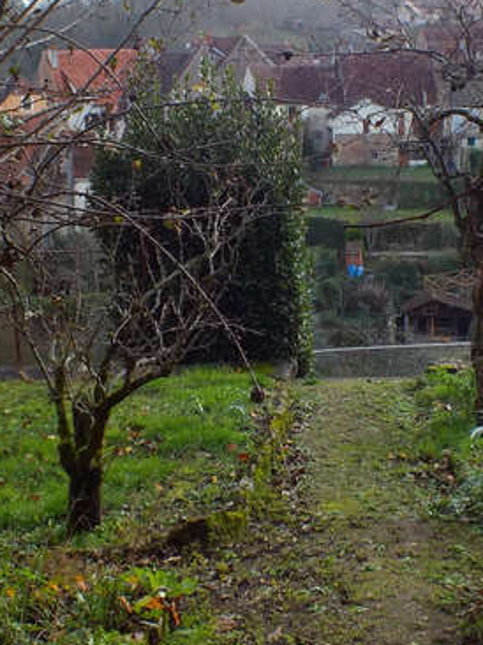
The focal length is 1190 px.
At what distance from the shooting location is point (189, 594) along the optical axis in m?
5.63

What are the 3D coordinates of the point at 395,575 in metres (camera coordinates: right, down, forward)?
(0.78, 1.27, 6.11)

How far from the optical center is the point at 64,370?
21.2 ft

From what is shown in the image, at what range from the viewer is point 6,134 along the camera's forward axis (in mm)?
3861

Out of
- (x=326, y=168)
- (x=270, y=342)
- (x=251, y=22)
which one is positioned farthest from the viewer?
(x=326, y=168)

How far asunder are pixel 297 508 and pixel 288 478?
76cm

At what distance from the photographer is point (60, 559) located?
5870 millimetres

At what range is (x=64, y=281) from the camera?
808 centimetres

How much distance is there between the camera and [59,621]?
4911 millimetres

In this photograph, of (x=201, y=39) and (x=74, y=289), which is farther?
(x=74, y=289)

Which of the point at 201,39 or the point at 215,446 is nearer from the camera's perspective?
the point at 201,39

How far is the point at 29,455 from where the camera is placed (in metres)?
8.37

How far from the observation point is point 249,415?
9701mm

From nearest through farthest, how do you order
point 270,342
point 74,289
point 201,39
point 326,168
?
point 201,39, point 74,289, point 270,342, point 326,168

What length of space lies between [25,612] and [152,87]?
450 centimetres

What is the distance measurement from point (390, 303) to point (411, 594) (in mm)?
12489

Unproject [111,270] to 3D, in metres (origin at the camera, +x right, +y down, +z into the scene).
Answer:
(-1.03, -0.42, 9.55)

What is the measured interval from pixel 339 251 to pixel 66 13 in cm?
1277

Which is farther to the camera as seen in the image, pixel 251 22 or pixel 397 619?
pixel 251 22

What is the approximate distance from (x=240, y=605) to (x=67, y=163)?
792 cm

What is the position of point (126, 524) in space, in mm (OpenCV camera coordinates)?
(-643, 1121, 6756)

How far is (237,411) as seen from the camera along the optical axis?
967 cm

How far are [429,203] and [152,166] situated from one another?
312 inches
